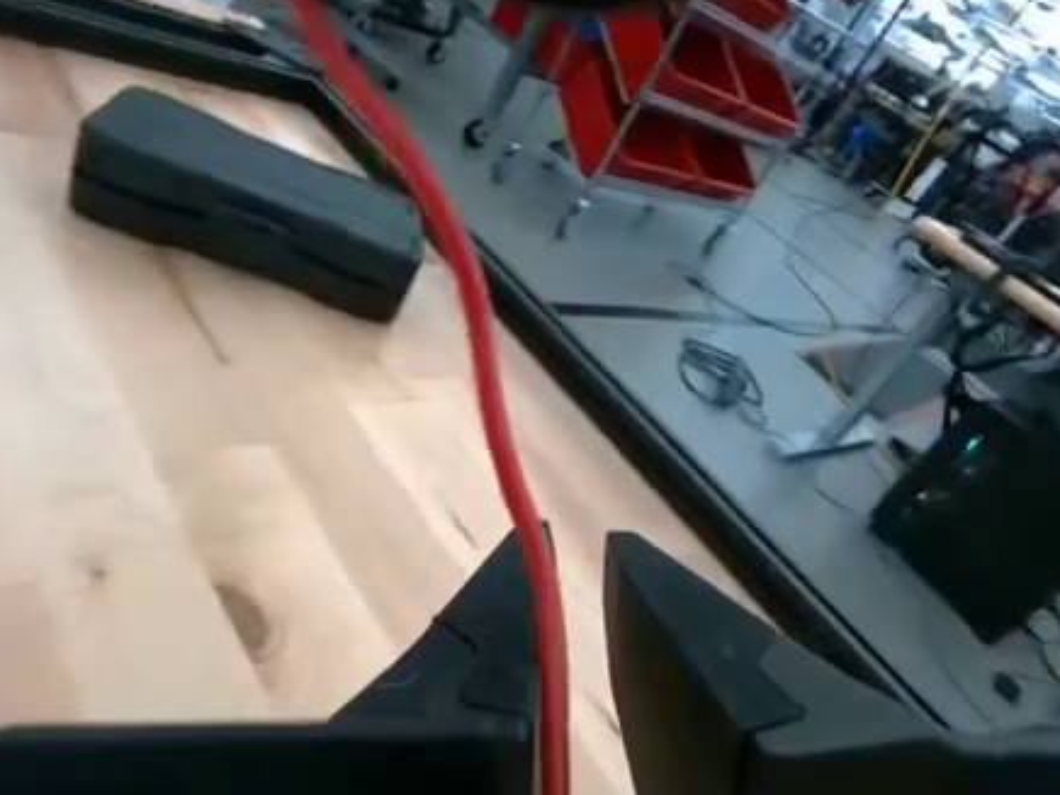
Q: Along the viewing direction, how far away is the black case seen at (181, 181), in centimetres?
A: 34.2 centimetres
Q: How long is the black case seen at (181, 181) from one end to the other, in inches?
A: 6.0 inches
